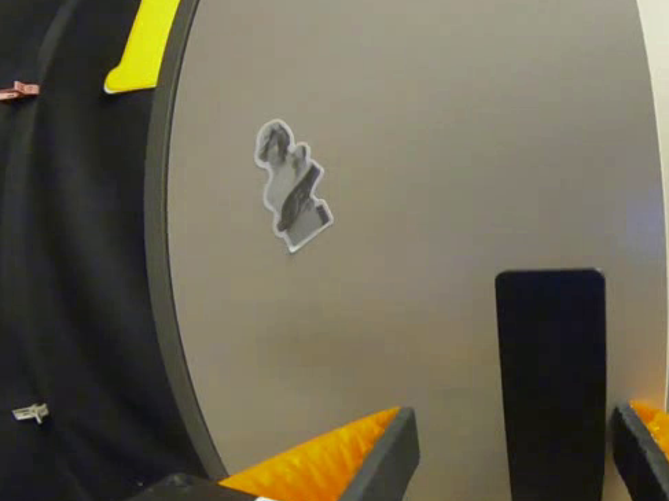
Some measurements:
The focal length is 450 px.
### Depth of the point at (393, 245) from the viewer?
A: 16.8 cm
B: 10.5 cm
A

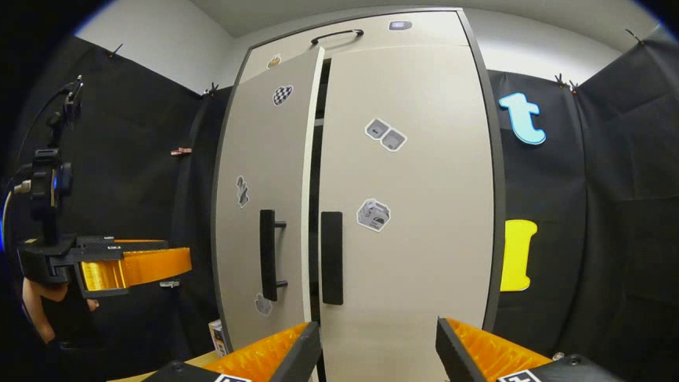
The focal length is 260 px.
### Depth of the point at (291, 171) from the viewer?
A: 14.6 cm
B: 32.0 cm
B

